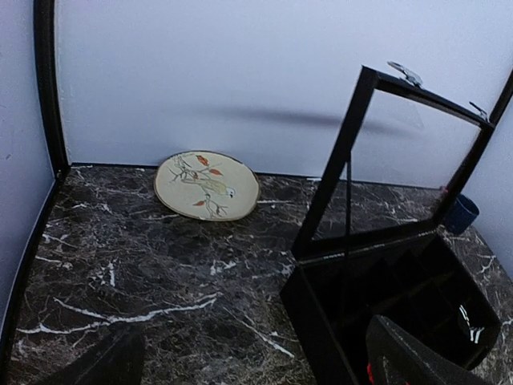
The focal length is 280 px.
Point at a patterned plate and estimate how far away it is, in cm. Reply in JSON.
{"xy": [203, 184], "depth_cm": 51.9}
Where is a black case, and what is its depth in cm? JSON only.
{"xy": [399, 273], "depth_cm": 41.8}
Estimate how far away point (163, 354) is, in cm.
28.2
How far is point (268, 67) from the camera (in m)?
0.473
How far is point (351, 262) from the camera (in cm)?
38.6
